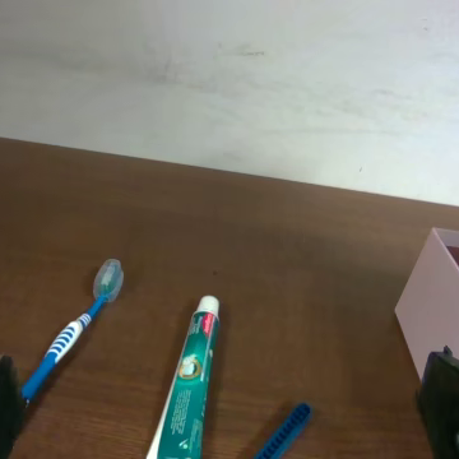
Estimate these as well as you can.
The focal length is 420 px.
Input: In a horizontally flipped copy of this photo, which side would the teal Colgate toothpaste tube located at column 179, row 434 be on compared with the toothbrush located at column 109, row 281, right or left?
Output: left
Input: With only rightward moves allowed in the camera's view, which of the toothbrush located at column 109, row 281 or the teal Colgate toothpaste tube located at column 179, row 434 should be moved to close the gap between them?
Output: the toothbrush
